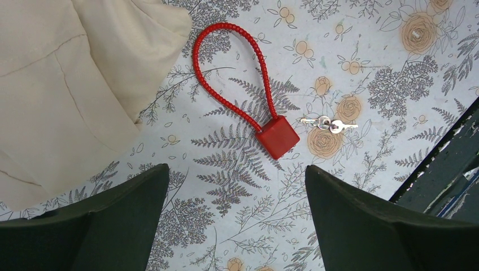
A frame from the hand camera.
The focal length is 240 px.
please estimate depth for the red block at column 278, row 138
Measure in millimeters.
233 mm
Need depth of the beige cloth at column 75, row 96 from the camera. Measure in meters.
0.172 m
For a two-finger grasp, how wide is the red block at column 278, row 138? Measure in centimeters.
3.3 cm
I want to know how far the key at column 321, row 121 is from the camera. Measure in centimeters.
25.4 cm
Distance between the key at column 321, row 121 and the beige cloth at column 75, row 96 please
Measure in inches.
8.6 in
